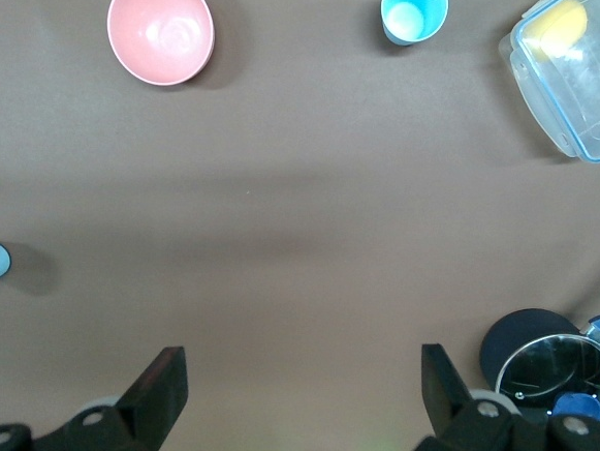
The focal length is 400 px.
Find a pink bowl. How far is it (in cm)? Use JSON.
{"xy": [160, 29], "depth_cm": 53.8}
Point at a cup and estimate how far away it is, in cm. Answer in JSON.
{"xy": [415, 0], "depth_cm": 51.8}
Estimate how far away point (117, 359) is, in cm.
65.6
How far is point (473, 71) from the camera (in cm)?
54.4
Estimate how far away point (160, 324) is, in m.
0.640
